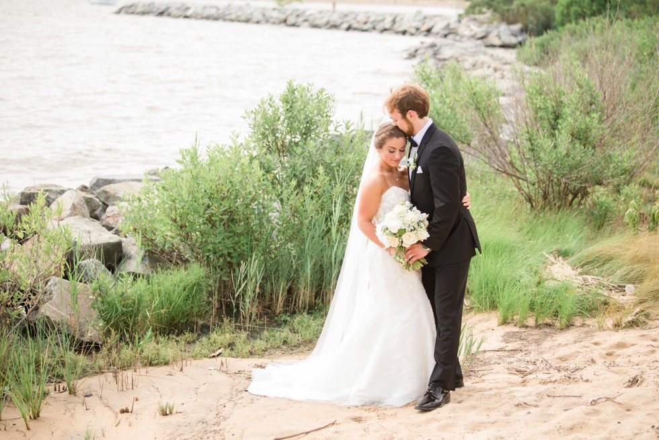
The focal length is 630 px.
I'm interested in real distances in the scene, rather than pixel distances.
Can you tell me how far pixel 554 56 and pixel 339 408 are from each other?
10061 millimetres

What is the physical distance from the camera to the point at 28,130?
1822cm

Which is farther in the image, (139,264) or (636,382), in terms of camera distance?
(139,264)

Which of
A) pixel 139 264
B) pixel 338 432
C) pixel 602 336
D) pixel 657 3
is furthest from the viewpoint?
pixel 657 3

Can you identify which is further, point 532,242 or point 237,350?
point 532,242

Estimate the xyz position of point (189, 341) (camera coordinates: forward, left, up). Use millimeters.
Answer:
(6324, 1408, -1225)

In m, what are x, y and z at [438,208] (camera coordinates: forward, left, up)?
(4.20, -0.73, 0.08)

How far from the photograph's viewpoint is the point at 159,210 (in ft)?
22.4

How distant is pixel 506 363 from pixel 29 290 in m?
4.06

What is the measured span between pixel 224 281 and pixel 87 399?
2322 millimetres

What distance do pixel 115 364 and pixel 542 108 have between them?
6624 millimetres

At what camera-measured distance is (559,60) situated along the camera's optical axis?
9711 millimetres

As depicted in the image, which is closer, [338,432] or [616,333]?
[338,432]

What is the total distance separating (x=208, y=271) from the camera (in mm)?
6816

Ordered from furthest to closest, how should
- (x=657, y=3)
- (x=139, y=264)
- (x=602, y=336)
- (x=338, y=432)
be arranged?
(x=657, y=3) → (x=139, y=264) → (x=602, y=336) → (x=338, y=432)

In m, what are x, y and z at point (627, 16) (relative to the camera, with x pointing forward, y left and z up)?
(16.83, -8.01, 5.46)

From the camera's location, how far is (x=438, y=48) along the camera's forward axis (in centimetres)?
3603

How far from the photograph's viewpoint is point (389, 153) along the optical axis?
4504 millimetres

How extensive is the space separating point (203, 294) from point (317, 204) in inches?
63.8

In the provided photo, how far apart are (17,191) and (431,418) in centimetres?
1061

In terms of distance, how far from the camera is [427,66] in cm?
988

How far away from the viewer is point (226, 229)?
6.73 m

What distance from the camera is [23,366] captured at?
4.84 m
